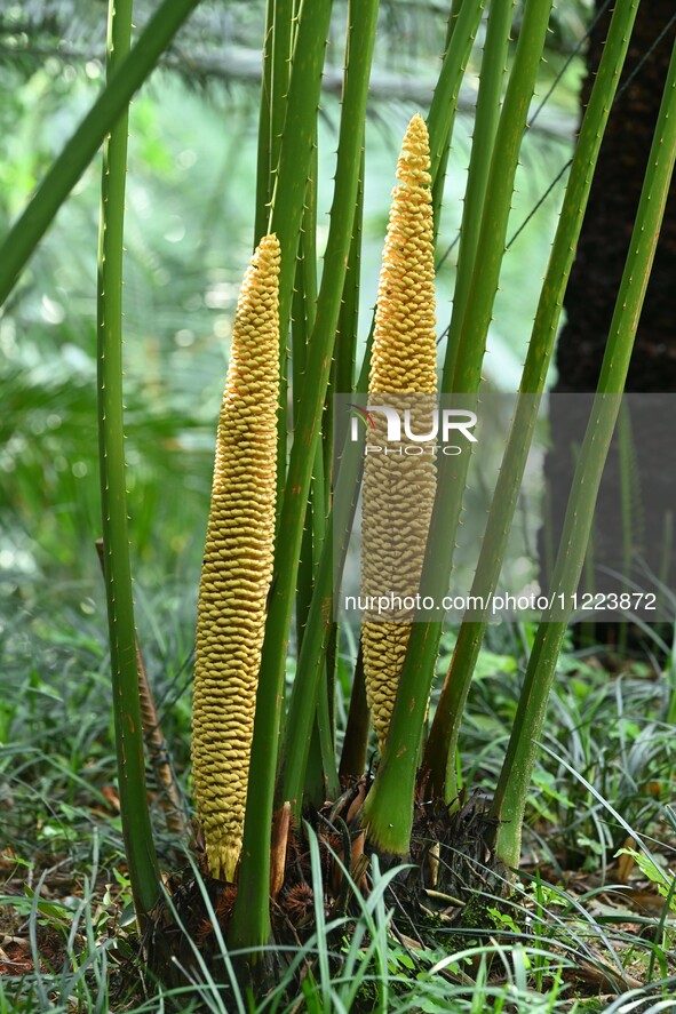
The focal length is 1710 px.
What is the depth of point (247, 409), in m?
1.155
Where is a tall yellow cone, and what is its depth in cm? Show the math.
Position in the image: (238, 569)
Endpoints: (215, 876), (261, 240)
Apparent span = √((261 − 215)² + (876 − 240)²) = 638 px
True span ≈ 44.0 cm
Depth = focal length × true span ÷ apparent span = 1710 × 44.0 ÷ 638 = 117.9 cm
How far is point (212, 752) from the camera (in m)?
1.202
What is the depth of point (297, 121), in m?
1.098
